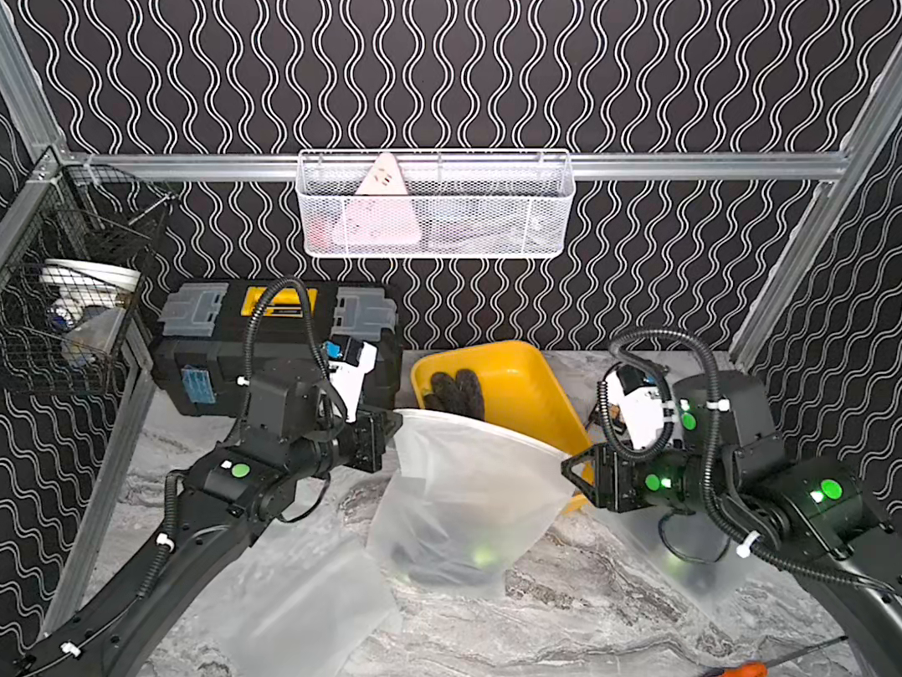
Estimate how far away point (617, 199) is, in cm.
102.1
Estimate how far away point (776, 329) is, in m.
1.165
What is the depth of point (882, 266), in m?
0.892
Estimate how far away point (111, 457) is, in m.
1.143
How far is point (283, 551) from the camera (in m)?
0.962
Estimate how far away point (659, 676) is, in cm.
84.8
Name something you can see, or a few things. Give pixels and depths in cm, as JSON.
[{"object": "white wire basket", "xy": [361, 202], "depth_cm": 91.7}, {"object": "pink triangular card", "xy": [380, 212], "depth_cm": 88.0}, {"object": "black wire basket", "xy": [61, 298], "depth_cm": 88.2}]
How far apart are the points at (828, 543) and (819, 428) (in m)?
0.702
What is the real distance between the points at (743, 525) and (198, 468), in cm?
45.5
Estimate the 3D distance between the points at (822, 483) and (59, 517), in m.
1.009
